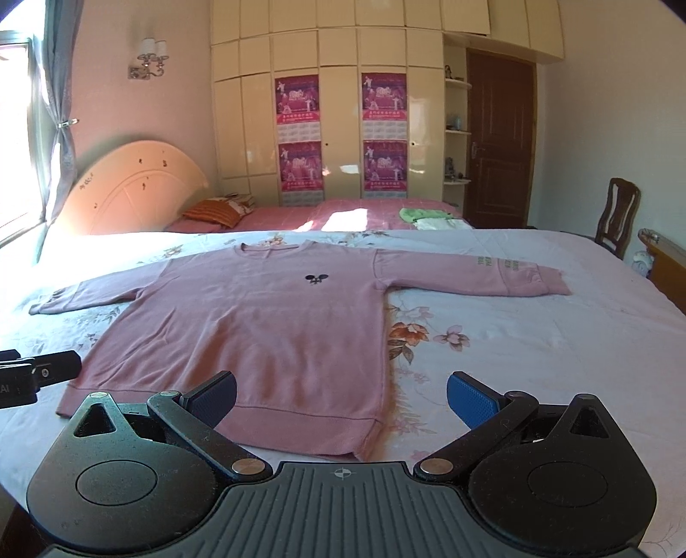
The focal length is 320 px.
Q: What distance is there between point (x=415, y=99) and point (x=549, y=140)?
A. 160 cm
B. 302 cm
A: A
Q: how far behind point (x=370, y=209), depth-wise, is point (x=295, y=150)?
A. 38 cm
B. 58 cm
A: B
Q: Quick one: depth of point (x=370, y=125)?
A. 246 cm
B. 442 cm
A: A
